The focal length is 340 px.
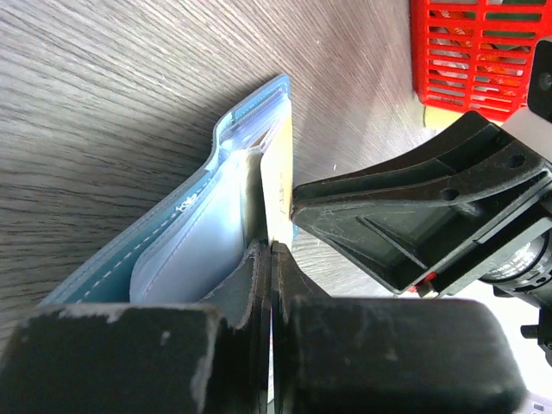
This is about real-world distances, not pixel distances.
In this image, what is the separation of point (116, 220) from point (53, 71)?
0.047 meters

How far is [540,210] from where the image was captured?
0.536 ft

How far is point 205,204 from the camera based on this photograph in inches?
4.59

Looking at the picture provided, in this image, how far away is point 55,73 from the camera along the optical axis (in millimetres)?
86

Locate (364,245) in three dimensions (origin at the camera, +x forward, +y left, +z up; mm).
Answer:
(194, -50, -21)

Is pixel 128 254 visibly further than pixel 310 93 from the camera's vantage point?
No

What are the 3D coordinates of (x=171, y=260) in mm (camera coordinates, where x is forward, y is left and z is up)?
(111, 35, -17)

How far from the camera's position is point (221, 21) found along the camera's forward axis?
0.426ft

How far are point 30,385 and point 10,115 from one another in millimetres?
76

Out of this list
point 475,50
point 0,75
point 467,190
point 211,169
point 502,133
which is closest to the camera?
point 0,75

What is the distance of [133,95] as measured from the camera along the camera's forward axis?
0.106 meters

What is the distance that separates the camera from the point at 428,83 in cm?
40.3

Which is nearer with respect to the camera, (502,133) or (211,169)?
(211,169)

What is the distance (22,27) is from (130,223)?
6.1 centimetres

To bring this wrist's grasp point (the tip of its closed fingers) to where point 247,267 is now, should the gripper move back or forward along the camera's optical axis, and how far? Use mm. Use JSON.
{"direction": "back", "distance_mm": 41}

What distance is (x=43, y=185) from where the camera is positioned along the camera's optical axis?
90 mm

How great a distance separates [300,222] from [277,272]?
8.4cm

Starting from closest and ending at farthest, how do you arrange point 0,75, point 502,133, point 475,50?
point 0,75 < point 502,133 < point 475,50

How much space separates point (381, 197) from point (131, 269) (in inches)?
4.86

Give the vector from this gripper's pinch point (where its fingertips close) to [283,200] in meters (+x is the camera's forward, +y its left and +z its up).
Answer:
(0.009, -0.006, 0.022)

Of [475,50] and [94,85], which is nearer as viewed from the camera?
[94,85]

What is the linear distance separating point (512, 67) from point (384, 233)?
0.276m

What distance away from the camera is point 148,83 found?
0.359 ft

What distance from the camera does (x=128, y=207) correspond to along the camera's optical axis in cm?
11.4

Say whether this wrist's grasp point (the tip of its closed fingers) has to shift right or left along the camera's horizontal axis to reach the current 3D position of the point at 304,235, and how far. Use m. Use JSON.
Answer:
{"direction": "right", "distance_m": 0.024}

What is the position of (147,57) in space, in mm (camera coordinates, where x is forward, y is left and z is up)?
(107, 41, 48)

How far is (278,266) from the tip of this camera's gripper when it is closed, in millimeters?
42
